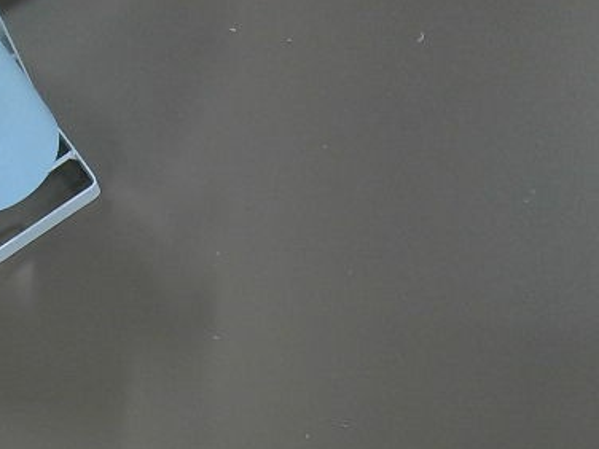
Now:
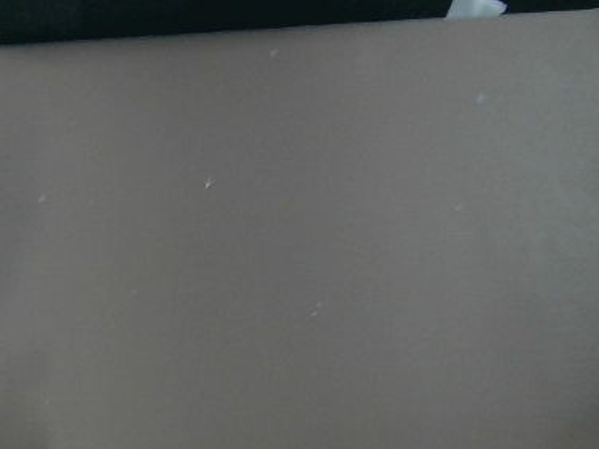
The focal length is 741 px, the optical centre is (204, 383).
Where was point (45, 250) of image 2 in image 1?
[235, 84]
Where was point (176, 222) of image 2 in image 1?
[385, 70]
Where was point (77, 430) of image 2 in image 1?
[246, 287]
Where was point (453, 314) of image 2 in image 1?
out of view
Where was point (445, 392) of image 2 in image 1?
out of view
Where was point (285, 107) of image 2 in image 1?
out of view
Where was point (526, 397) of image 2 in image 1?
out of view
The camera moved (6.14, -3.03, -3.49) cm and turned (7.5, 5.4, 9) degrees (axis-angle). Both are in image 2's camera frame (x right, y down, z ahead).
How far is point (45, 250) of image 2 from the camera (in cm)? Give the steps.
In image 1: (235, 84)
Lens distortion: small
Without the rotation = (235, 84) rotated by (-7.5, -5.4, -9) degrees = (128, 195)
Shift in x = 128 - 45 = 83 px
Pixels from centre = 128 - 204 = -76 px
Depth = (focal length · move right - pixels from centre · move ahead) / shift = (741 · 6.14 - (-76) · (-3.49)) / 83 = (4549.74 - 265.24) / 83 = 4284.5 / 83 = 51.6 cm
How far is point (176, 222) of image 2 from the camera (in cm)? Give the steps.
In image 1: (385, 70)
Lens distortion: small
Without the rotation = (385, 70) rotated by (-7.5, -5.4, -9) degrees = (266, 165)
Shift in x = 266 - 176 = 90 px
Pixels from centre = 266 - 204 = 62 px
Depth = (focal length · move right - pixels from centre · move ahead) / shift = (741 · 6.14 - 62 · (-3.49)) / 90 = (4549.74 - (-216.38)) / 90 = 4766.12 / 90 = 53.0 cm
